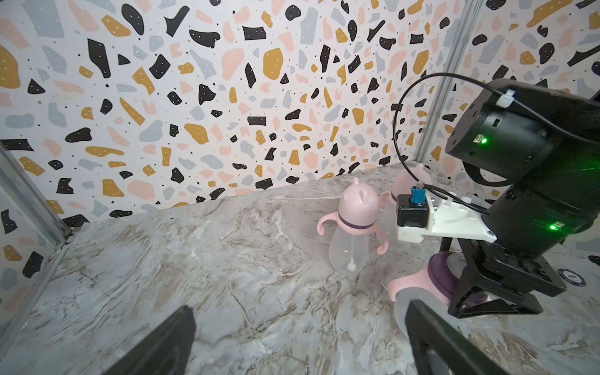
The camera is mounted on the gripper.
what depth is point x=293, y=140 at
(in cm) 65.9
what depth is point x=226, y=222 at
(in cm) 54.8
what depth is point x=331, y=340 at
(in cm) 33.9
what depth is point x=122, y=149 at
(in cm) 49.5
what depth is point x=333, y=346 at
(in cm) 33.3
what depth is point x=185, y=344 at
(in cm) 8.5
